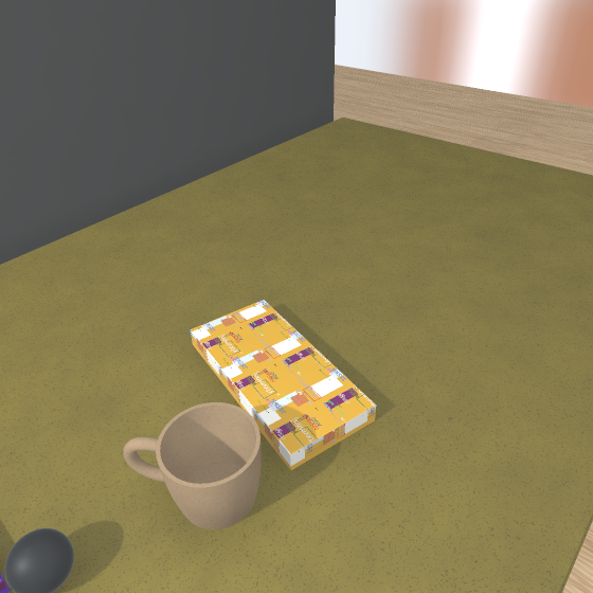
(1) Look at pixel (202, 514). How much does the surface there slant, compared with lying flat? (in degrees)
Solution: 83
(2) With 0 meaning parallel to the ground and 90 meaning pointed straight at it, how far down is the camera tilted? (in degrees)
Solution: 36
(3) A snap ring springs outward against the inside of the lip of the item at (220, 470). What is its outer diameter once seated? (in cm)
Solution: 7
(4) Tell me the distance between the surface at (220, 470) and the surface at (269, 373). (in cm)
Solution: 10
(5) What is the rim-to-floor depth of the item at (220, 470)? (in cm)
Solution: 6
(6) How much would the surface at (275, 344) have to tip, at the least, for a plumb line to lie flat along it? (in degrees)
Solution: 90
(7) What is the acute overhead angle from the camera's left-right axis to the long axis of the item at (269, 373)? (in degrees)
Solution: 56
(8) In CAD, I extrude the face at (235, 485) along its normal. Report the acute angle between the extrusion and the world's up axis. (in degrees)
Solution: 89
